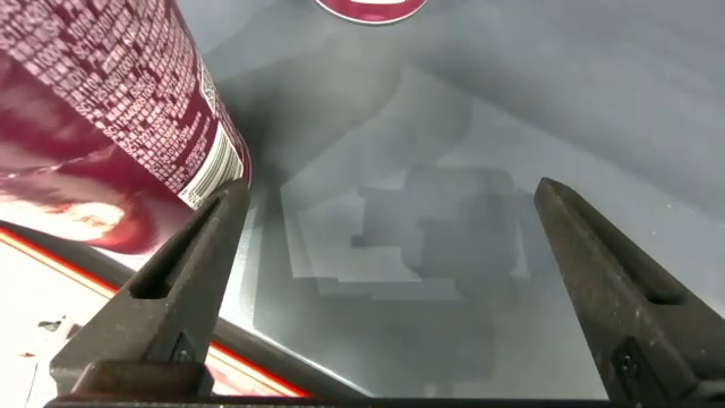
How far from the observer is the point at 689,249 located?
173mm

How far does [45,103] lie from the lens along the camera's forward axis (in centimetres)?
6.2

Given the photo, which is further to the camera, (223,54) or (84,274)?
(223,54)

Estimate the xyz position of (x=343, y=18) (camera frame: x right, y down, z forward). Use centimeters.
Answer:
(-0.9, -9.5, 18.9)

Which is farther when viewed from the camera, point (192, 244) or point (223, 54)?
point (223, 54)

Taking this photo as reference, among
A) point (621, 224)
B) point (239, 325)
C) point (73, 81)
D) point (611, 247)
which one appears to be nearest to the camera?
point (73, 81)

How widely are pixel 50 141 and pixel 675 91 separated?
268mm

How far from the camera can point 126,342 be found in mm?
67

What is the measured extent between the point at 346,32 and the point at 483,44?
0.072 metres

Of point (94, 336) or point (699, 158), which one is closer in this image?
point (94, 336)

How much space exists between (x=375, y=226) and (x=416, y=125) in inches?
2.11

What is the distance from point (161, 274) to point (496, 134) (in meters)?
0.154

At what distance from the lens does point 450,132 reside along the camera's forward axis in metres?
0.176

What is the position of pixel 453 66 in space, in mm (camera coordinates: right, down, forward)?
(46, -70, 188)

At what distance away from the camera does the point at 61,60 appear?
6.0 centimetres

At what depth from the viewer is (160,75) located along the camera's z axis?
80 millimetres

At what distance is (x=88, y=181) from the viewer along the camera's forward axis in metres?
0.082

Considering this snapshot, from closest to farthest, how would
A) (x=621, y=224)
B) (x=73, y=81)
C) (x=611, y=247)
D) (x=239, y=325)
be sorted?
1. (x=73, y=81)
2. (x=611, y=247)
3. (x=239, y=325)
4. (x=621, y=224)

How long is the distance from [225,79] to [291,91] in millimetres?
30

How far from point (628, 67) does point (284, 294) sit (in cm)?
21.4

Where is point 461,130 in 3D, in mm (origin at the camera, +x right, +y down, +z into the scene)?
(47, -36, 177)

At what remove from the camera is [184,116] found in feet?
0.303

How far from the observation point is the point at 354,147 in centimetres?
16.8
